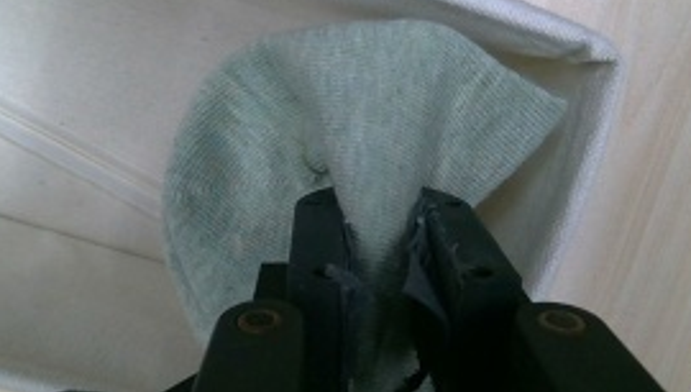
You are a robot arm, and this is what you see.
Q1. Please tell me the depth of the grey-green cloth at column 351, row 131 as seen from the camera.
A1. 3.8in

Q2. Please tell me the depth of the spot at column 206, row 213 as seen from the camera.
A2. 4.8in

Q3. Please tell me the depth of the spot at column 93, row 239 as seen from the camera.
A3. 8.0in

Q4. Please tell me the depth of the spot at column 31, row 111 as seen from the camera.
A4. 7.7in

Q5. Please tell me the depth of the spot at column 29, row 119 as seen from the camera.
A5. 7.7in

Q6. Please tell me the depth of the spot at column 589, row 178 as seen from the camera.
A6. 4.2in

